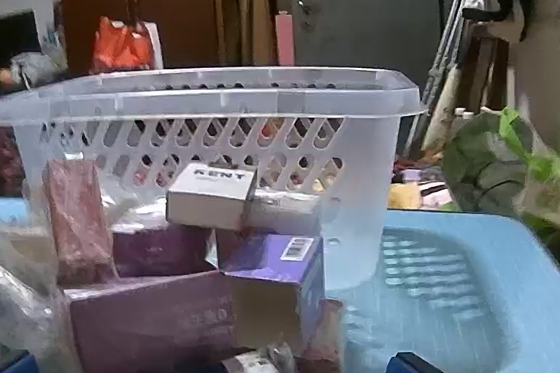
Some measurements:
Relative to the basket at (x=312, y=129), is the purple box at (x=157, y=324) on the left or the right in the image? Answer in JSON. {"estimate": "left"}
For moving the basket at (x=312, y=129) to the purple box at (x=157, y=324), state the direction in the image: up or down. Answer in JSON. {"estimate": "down"}
